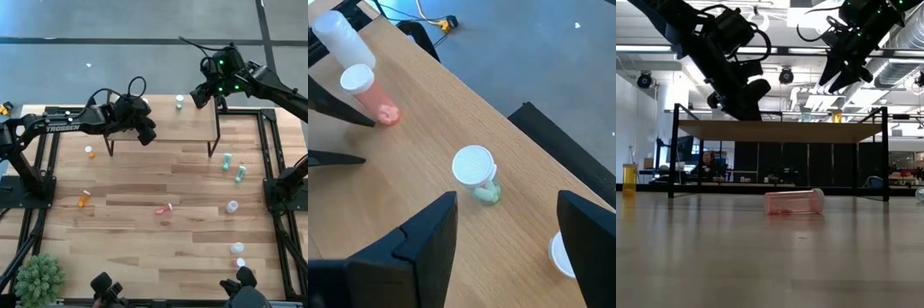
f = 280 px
Right or left: which way to slide the gripper toward the green bottle near (x=477, y=174)?
Left

Report the distance the green bottle near (x=477, y=174) lies ahead of the fingertips along the gripper's heading. Roughly is fine. Don't use digits.
Sixty millimetres

